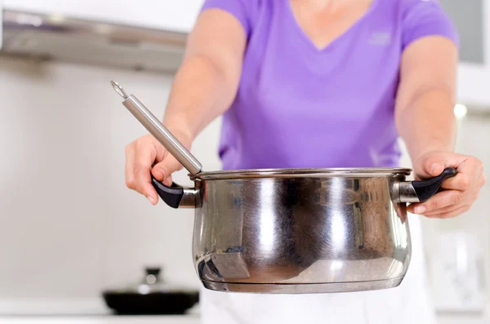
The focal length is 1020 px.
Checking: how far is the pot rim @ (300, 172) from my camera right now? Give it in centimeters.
About 110 centimeters
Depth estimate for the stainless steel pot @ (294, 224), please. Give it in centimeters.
About 111 centimeters
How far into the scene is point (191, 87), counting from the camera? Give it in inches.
About 57 inches
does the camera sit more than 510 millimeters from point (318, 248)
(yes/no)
Yes
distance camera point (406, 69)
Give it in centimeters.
About 163 centimeters
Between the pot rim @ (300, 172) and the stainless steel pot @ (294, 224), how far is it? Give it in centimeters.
About 6 centimeters
